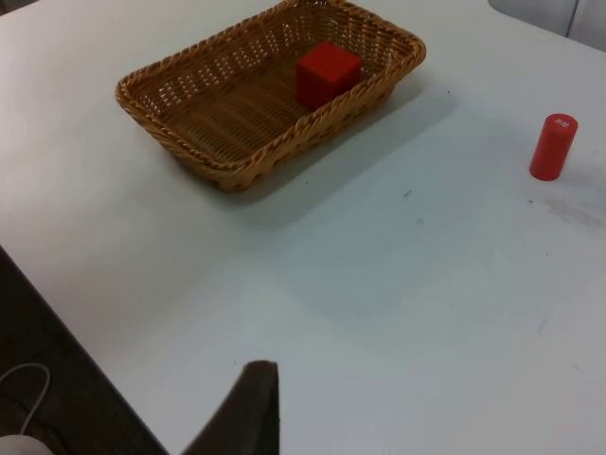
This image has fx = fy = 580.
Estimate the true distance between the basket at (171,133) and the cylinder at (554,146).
35.0 cm
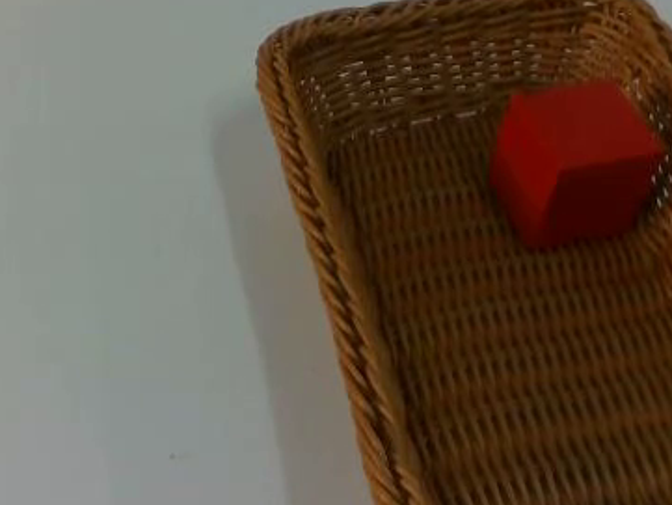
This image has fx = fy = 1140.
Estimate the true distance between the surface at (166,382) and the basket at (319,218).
9.8 cm
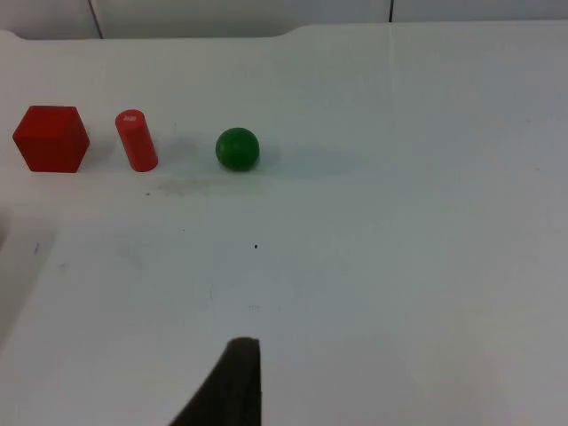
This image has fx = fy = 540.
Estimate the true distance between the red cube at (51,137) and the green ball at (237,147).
18.0 cm
